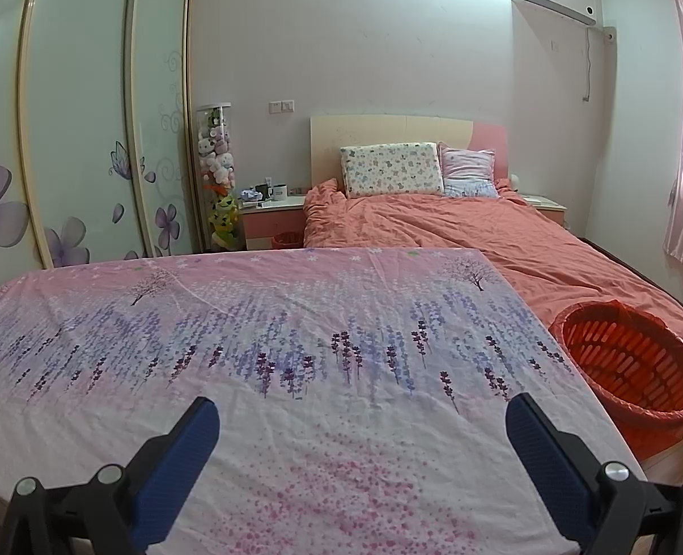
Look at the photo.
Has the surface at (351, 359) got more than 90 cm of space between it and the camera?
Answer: Nope
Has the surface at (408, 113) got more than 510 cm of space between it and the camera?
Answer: Nope
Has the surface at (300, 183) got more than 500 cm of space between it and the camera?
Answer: Nope
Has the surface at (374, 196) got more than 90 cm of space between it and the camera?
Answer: Yep
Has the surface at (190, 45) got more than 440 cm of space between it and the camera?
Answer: Nope
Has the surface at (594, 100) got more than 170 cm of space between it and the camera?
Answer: Yep
